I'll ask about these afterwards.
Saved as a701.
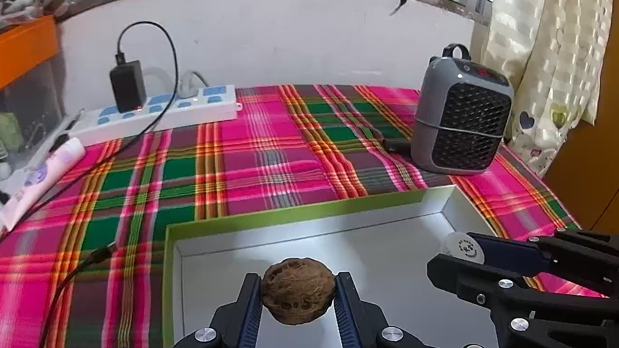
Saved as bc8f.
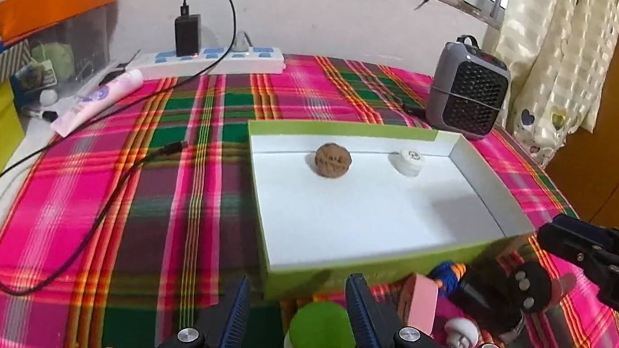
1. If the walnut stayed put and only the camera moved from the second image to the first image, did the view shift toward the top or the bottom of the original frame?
the top
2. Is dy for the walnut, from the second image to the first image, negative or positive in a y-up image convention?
negative
